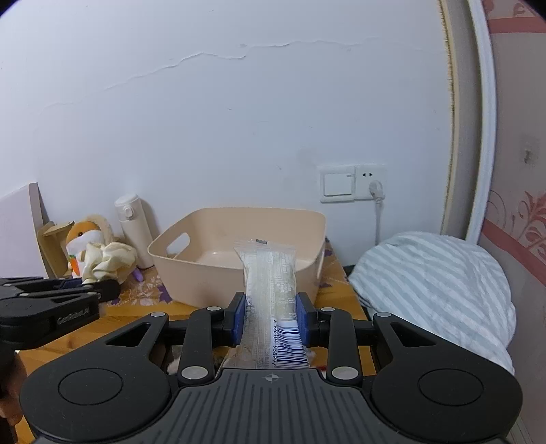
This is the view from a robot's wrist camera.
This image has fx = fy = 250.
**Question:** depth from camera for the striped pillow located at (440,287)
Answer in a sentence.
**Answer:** The depth of the striped pillow located at (440,287) is 365 millimeters.

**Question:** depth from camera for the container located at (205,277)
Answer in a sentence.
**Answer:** The depth of the container located at (205,277) is 369 millimeters.

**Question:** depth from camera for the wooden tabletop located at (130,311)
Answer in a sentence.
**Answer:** The depth of the wooden tabletop located at (130,311) is 447 millimeters.

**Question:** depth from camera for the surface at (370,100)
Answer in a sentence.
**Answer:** The depth of the surface at (370,100) is 484 millimeters.

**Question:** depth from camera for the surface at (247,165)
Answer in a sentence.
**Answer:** The depth of the surface at (247,165) is 547 millimeters.

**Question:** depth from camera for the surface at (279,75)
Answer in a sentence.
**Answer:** The depth of the surface at (279,75) is 454 millimeters.

